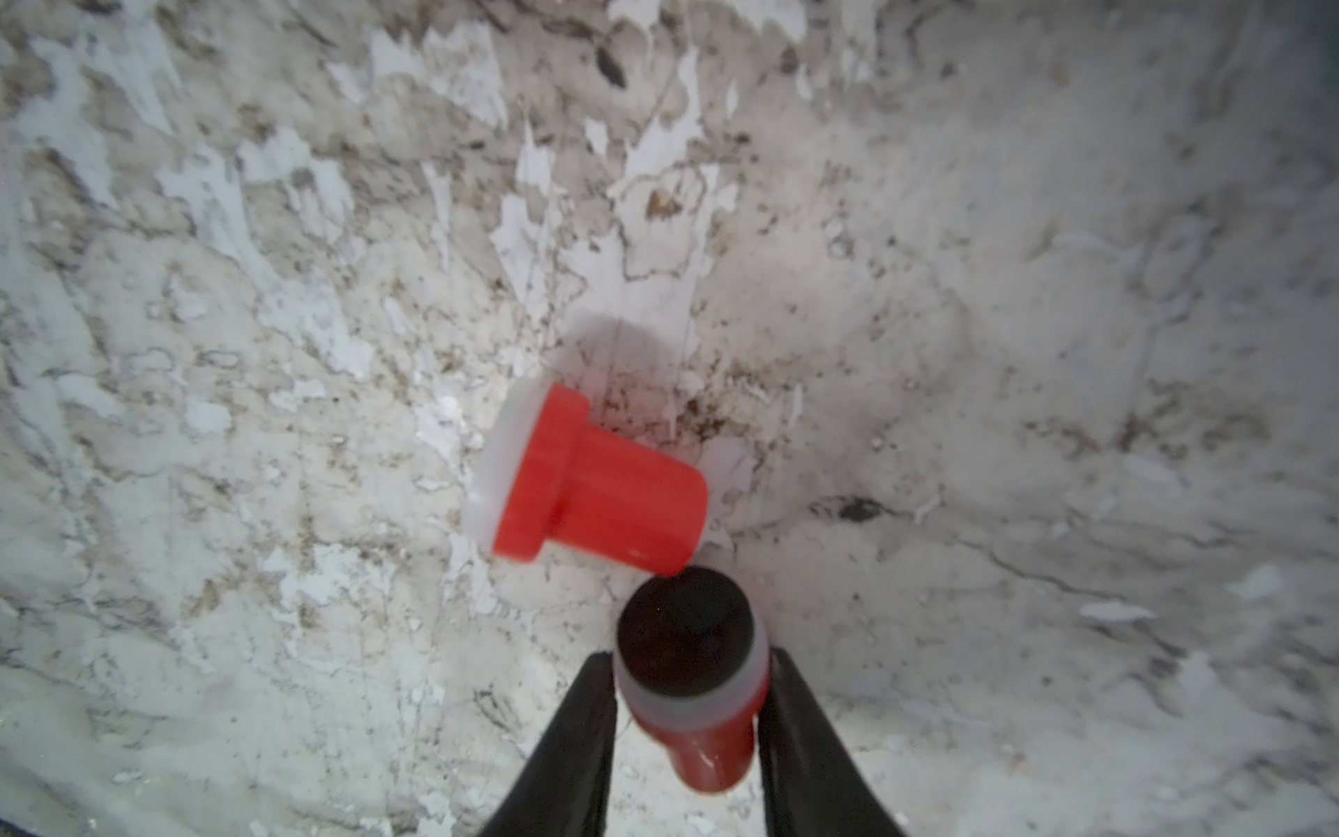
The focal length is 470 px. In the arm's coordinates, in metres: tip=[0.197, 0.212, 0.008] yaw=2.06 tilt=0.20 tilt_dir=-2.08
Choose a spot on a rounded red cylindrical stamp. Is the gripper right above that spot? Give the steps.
Rounded red cylindrical stamp: at (527, 495)
Where the gripper would land: (678, 660)
Error right in the picture ≈ -0.018 m
Error up in the picture ≈ 0.048 m
Picture right, in the arm's axes = (cos(yaw), sin(yaw)) = (cos(2.06), sin(2.06)) = (-0.470, 0.883)
Picture up, in the arm's axes = (-sin(yaw), cos(yaw)) = (-0.883, -0.470)
Move = error right * picture right + error up * picture up = -0.018 * (-0.470, 0.883) + 0.048 * (-0.883, -0.470) = (-0.034, -0.038) m
New position = tip + move = (0.197, 0.212) + (-0.034, -0.038) = (0.163, 0.174) m
Length of the move = sqrt((-0.034)^2 + (-0.038)^2) = 0.051 m
Lined up (within 0.02 m)? 0.051 >= 0.02, so no
